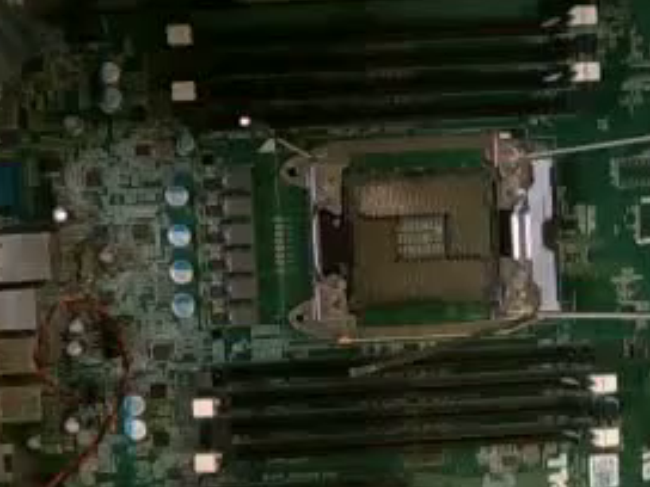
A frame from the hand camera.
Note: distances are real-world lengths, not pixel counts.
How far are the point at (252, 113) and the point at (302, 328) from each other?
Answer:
My estimate is 8.4 centimetres.
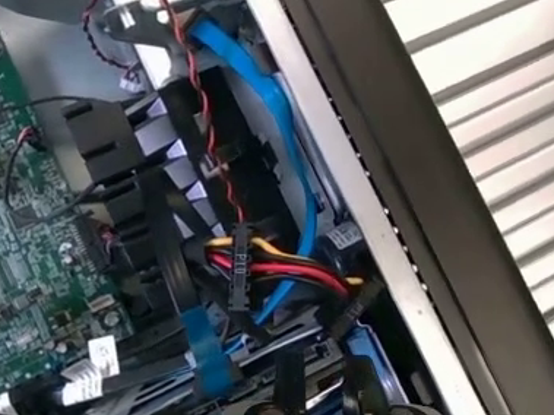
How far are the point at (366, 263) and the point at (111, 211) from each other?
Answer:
My estimate is 11.8 centimetres.
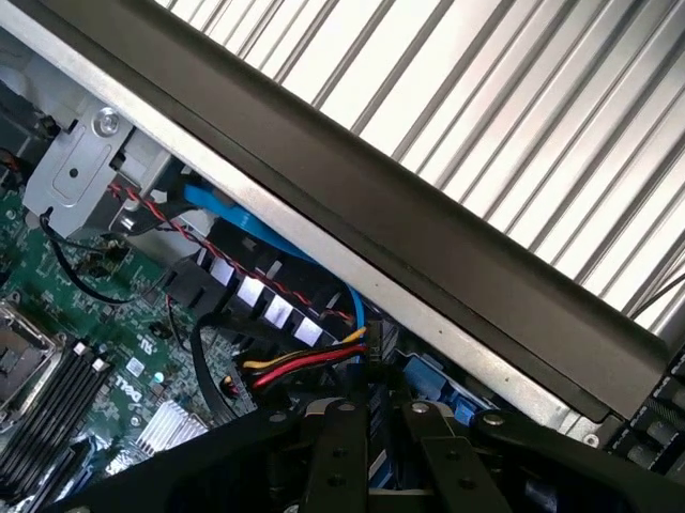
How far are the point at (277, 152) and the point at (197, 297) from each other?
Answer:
My estimate is 12.5 centimetres.
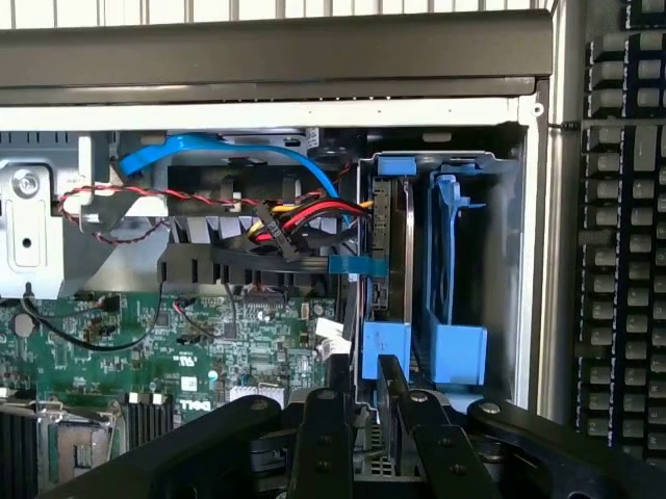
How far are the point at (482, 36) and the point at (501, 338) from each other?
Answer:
My estimate is 12.9 centimetres.
